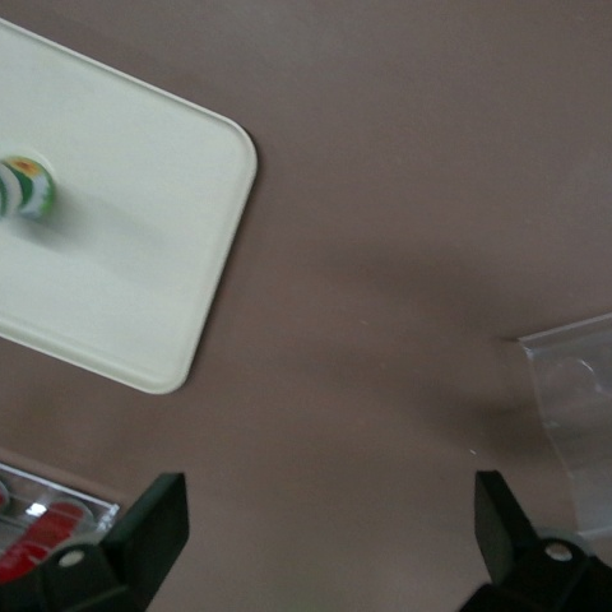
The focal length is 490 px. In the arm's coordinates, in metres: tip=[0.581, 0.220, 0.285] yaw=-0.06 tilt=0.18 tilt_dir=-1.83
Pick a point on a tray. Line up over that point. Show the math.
Tray: pixel (105, 286)
Where the gripper would land: (365, 266)
Gap right in the image ≈ -0.241 m
Gap up in the image ≈ -0.015 m
Image right, in the arm's axes = (cos(yaw), sin(yaw)) = (cos(-0.06), sin(-0.06)) = (0.998, -0.060)
Image up, in the arm's axes = (-sin(yaw), cos(yaw)) = (0.060, 0.998)
Move = gap right * image right + gap up * image up = -0.241 * (0.998, -0.060) + (-0.015) * (0.060, 0.998) = (-0.241, -0.001) m
Goal = tip + move = (0.581, 0.220) + (-0.241, -0.001) = (0.340, 0.219) m
Length of the move = sqrt((-0.241)^2 + (-0.001)^2) = 0.241 m
Already lined up (within 0.02 m)? 0.241 >= 0.02, so no
